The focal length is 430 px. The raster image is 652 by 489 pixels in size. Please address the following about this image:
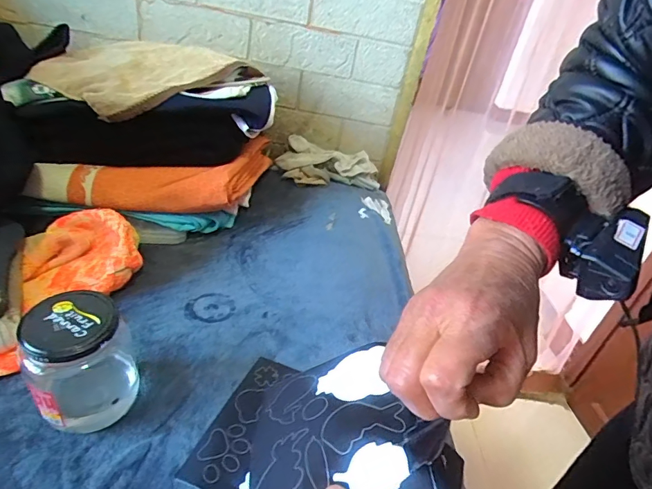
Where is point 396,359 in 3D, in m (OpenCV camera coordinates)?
(0.037, 0.060, 0.227)

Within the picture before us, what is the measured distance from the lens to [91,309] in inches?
14.30

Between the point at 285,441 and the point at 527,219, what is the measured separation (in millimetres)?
221

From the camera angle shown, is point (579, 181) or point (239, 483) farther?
point (239, 483)

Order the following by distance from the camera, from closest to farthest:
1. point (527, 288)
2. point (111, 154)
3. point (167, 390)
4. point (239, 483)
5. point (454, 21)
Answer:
point (527, 288) → point (239, 483) → point (167, 390) → point (111, 154) → point (454, 21)

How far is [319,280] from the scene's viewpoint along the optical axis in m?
0.599

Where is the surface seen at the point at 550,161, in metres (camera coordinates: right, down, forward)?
(0.146, -0.054, 0.280)

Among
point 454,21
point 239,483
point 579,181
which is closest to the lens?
point 579,181

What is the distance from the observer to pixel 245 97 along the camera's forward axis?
0.685 meters

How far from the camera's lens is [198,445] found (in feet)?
1.293

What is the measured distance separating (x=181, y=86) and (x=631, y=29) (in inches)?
23.33

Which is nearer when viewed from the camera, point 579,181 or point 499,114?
point 579,181

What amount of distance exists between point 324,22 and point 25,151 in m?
0.587

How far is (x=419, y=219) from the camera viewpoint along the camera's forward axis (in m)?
1.176

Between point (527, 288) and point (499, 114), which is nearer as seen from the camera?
point (527, 288)

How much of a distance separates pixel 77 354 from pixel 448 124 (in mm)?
966

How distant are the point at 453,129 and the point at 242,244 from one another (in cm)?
67.0

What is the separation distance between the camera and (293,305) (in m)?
0.558

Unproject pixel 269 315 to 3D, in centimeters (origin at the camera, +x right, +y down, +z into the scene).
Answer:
(-7.1, 8.9, 54.1)

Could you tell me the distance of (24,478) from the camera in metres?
0.355

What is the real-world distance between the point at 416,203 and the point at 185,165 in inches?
26.46

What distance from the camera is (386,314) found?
0.571 m

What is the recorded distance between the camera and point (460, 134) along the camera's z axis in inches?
42.66
